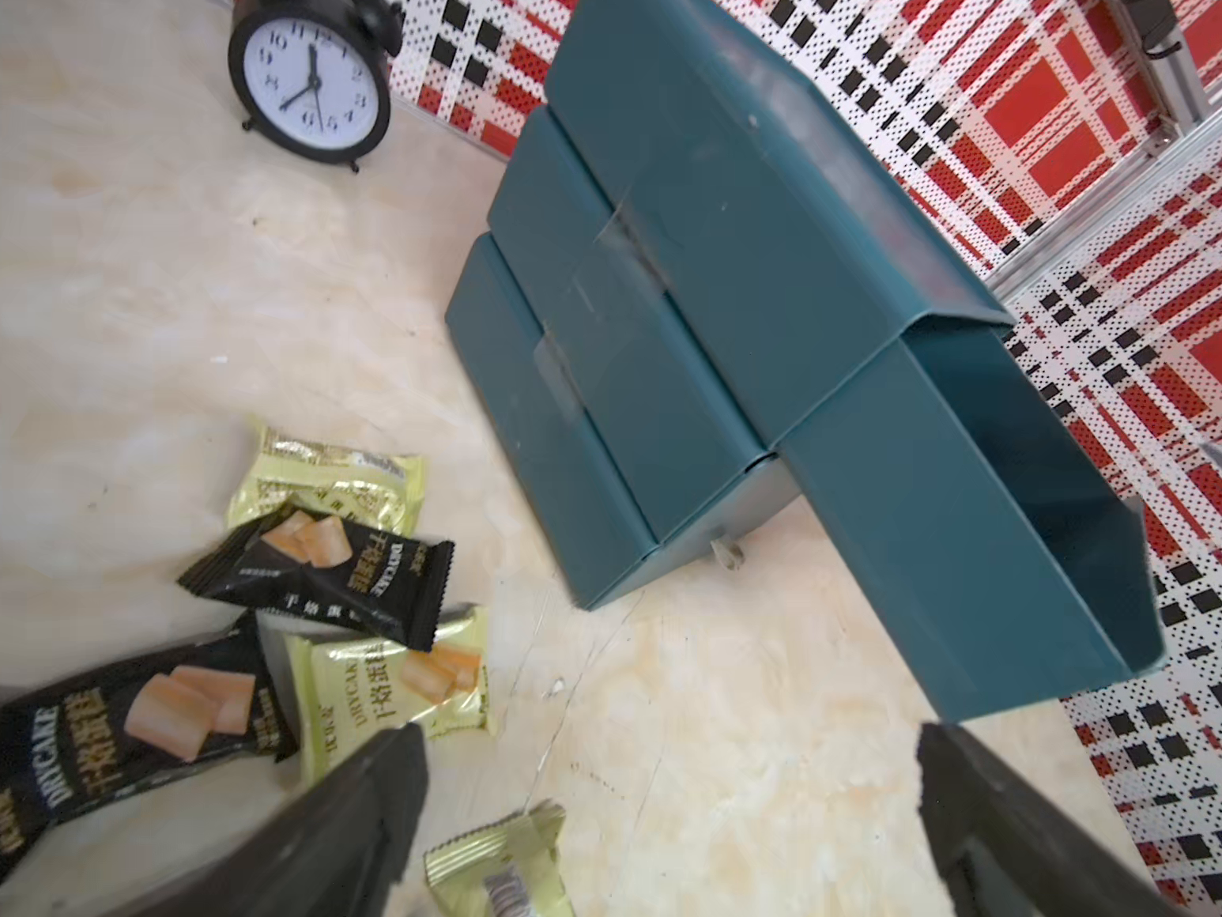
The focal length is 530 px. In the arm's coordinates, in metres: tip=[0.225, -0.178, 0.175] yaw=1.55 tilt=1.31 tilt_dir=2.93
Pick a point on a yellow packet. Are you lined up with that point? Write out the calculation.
Yellow packet: at (499, 863)
Where the gripper would land if lowered straight down: (396, 888)
Offset right in the image ~ 0.033 m
Offset up in the image ~ 0.009 m
Image right, in the arm's axes = (cos(yaw), sin(yaw)) = (cos(1.55), sin(1.55)) = (0.021, 1.000)
Image up, in the arm's axes = (-sin(yaw), cos(yaw)) = (-1.000, 0.021)
Move = offset right * image right + offset up * image up = 0.033 * (0.021, 1.000) + 0.009 * (-1.000, 0.021) = (-0.008, 0.033) m
Target = tip + move = (0.225, -0.178) + (-0.008, 0.033) = (0.217, -0.145) m
Distance to move = sqrt((-0.008)**2 + 0.033**2) = 0.034 m
Lined up (within 0.02 m)? 0.034 >= 0.02, so no
